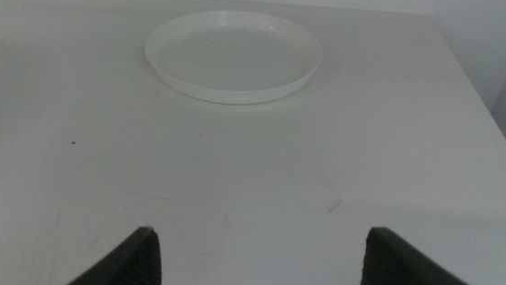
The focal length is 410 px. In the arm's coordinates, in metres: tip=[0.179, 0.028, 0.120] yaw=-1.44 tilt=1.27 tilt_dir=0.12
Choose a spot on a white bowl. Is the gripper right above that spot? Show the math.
White bowl: pixel (234, 54)
Going straight down, the gripper lands: below the picture
Offset right in the picture ~ -0.016 m
Offset up in the picture ~ 0.353 m
Picture right, in the arm's axes = (cos(yaw), sin(yaw)) = (cos(-1.44), sin(-1.44)) = (0.130, -0.991)
Picture up, in the arm's axes = (-sin(yaw), cos(yaw)) = (0.991, 0.130)
Move = offset right * picture right + offset up * picture up = -0.016 * (0.130, -0.991) + 0.353 * (0.991, 0.130) = (0.348, 0.062) m
New position = tip + move = (0.179, 0.028) + (0.348, 0.062) = (0.527, 0.090) m
Distance to move = sqrt(0.348**2 + 0.062**2) = 0.353 m
Lined up (within 0.02 m)? 0.353 >= 0.02, so no
